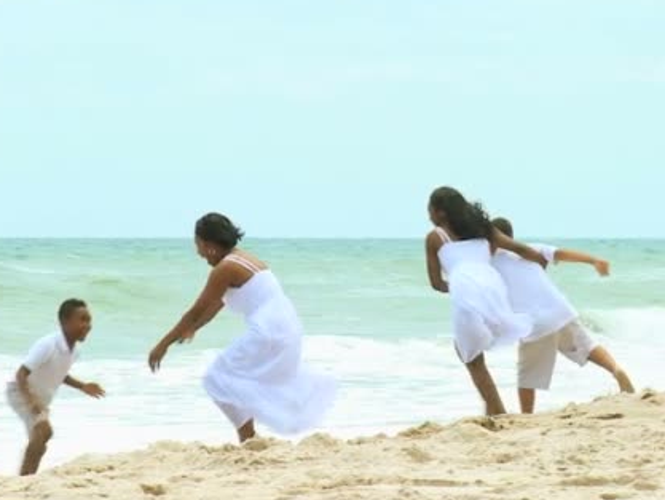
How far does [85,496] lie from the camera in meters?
10.6

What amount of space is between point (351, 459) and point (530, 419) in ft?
8.20

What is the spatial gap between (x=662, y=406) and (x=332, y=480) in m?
4.21

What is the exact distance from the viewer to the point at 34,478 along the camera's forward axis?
472 inches

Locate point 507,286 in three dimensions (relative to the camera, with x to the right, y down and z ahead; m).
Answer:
(0.97, 0.20, 15.83)

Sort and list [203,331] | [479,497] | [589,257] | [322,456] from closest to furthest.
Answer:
[479,497], [322,456], [589,257], [203,331]

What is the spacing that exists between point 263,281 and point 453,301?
1731mm

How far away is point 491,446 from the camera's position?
487 inches

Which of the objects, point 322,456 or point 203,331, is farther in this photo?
point 203,331

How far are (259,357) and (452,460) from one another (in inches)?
82.7

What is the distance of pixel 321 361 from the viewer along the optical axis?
30.9 metres

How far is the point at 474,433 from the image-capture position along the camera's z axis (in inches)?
515

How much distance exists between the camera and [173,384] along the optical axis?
24.7 metres

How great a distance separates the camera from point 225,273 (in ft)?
44.0

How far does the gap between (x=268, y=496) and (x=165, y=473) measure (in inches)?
57.6

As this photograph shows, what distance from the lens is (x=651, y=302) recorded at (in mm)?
49639

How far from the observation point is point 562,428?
43.8ft

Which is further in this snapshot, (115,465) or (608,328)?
(608,328)

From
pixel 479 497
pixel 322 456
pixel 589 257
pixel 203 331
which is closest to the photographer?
pixel 479 497

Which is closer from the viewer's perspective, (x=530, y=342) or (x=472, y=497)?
(x=472, y=497)

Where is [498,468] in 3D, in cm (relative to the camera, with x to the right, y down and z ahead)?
(66, 86, 1133)

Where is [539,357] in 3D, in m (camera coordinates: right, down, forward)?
(1.18, 0.61, 16.28)

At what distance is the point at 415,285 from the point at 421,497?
162ft
